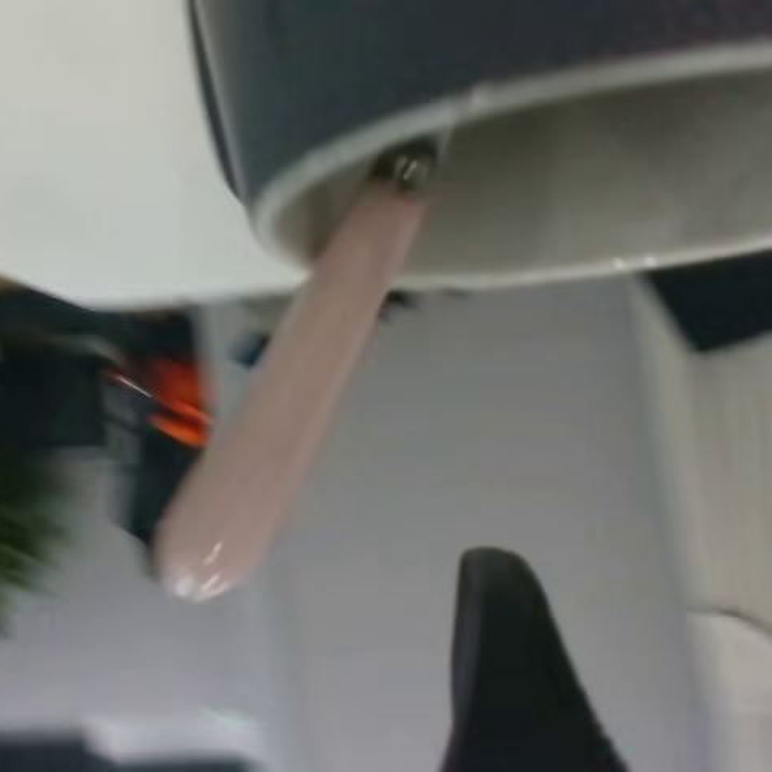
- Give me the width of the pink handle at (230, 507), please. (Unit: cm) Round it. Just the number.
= 1
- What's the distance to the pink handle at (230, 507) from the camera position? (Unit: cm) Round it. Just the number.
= 12
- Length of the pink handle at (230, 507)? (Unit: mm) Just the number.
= 61
